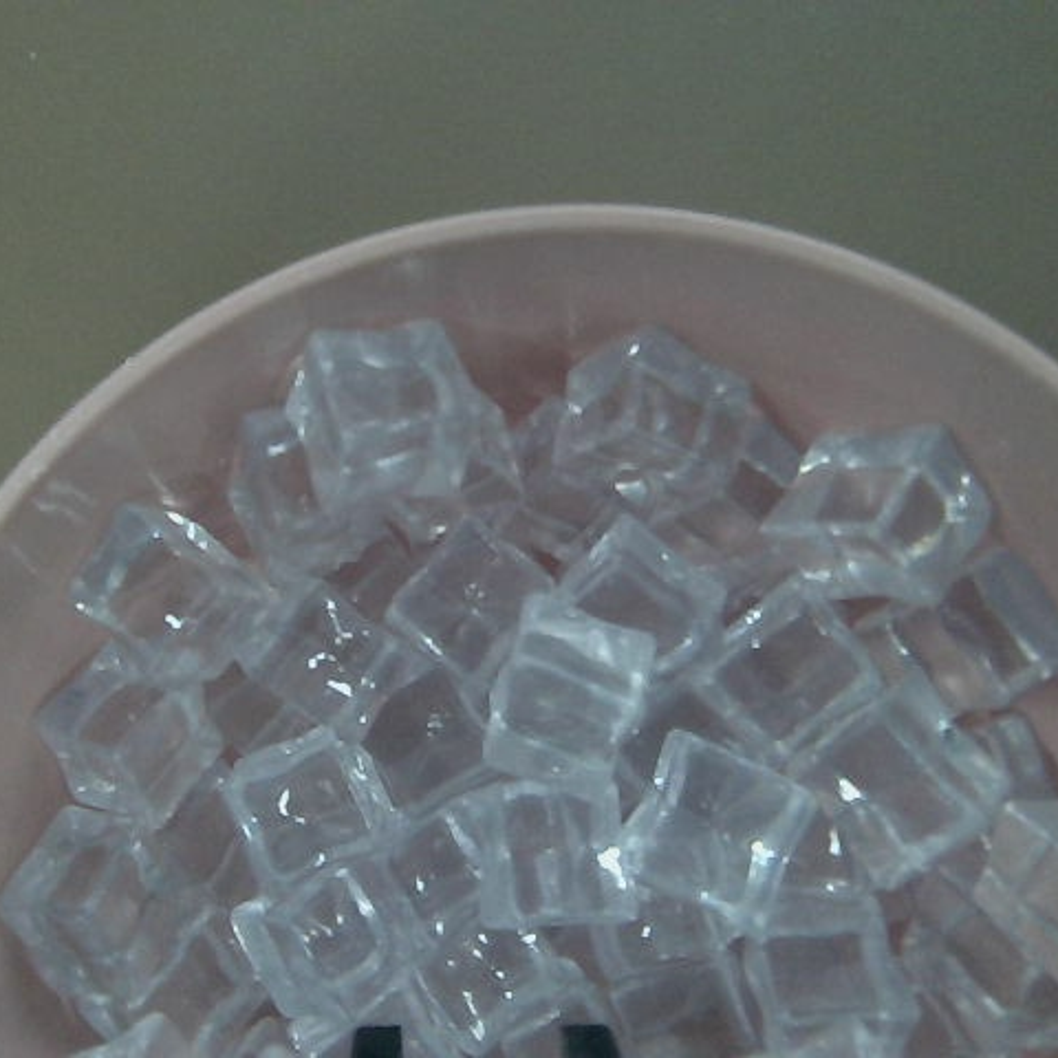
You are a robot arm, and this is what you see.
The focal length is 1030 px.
1. Across, is the ice at (x=882, y=516) bigger than 1.4 cm? Write 1 for yes and 0 for no.
1
